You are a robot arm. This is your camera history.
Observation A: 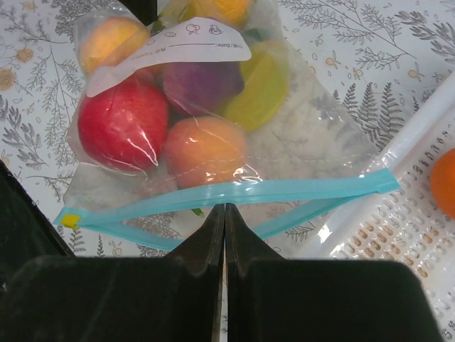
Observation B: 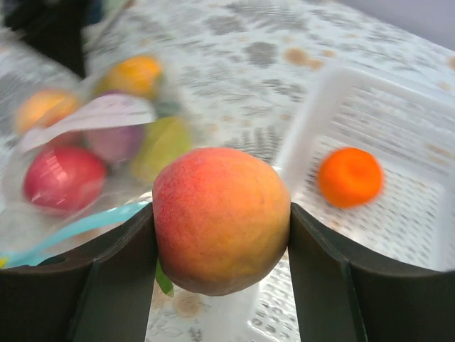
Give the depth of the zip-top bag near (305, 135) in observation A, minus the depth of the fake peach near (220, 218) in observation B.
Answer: 0.18 meters
